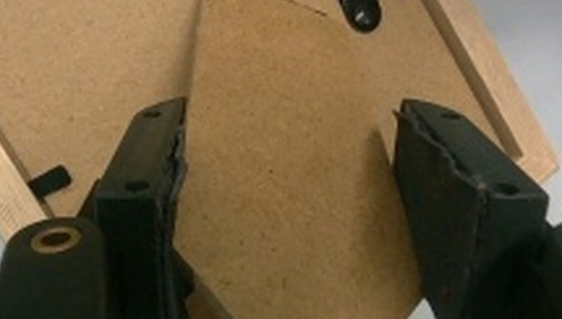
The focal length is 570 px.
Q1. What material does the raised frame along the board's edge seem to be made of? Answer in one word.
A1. Wood

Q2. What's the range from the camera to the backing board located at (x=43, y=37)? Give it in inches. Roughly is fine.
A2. 4 inches.

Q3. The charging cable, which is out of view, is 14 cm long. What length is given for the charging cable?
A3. 14 cm

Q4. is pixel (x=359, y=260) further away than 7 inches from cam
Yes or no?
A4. No.

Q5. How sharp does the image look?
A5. Slightly blurry and low resolution

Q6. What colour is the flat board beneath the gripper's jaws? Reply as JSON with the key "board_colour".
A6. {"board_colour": "brown"}

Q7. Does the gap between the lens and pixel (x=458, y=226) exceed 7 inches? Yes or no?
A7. No.

